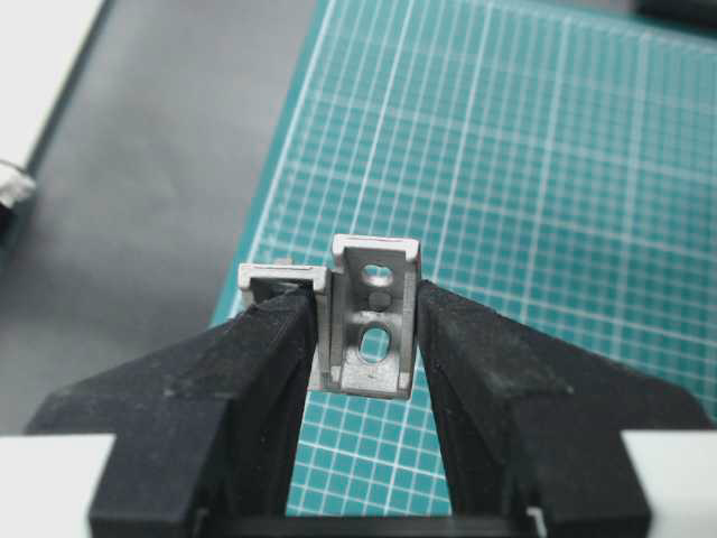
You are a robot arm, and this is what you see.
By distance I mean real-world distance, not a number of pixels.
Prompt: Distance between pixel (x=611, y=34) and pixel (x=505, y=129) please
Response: Around 0.102 m.

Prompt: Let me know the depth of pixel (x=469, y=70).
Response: Around 0.453 m.

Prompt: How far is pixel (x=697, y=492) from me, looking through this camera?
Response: Around 0.066 m.

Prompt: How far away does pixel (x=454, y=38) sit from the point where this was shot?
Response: Around 0.462 m.

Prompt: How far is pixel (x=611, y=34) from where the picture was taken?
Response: Around 0.463 m.

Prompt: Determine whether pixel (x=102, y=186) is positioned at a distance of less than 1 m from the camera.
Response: Yes.

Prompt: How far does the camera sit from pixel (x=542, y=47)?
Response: Around 0.460 m.

